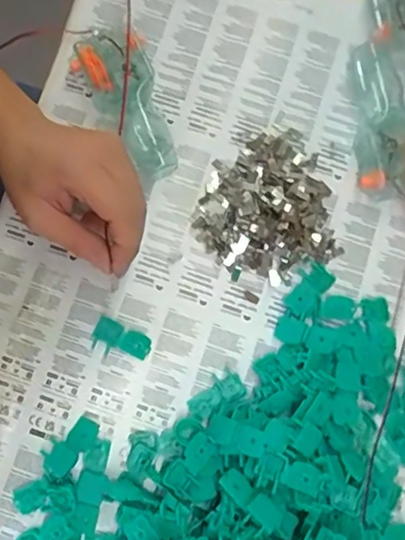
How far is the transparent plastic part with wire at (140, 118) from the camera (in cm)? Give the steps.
Opposite edges: (91, 32), (172, 172)
Physical size ≈ 12.5 cm
Apparent size = √((172 − 91)² + (172 − 32)²) = 162 px
Focal length ≈ 560 px
Depth = focal length × physical size ÷ apparent size = 560 × 12.5 ÷ 162 = 43.2 cm
